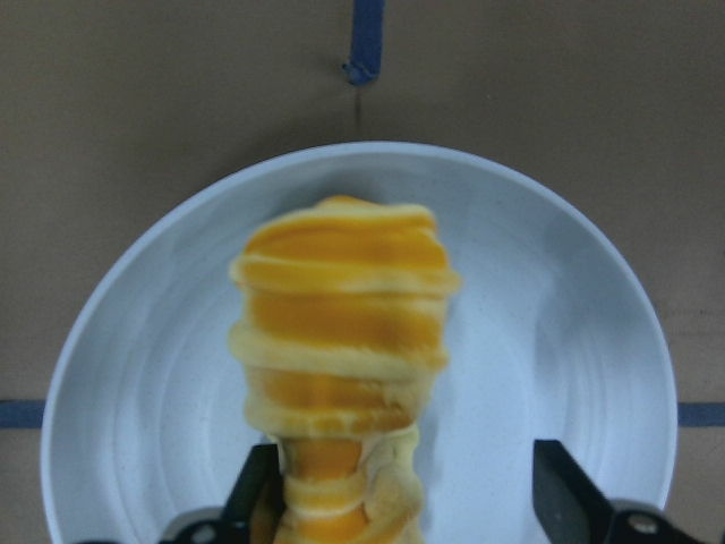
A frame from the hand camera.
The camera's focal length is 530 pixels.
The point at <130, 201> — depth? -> The camera is 172 mm from the point at <130, 201>.
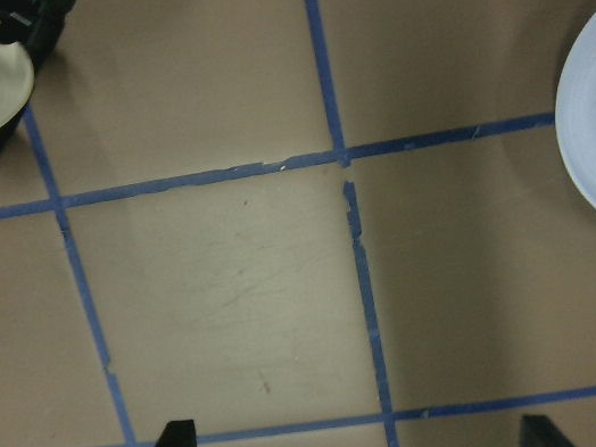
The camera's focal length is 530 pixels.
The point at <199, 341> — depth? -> The camera is 467 mm from the point at <199, 341>.
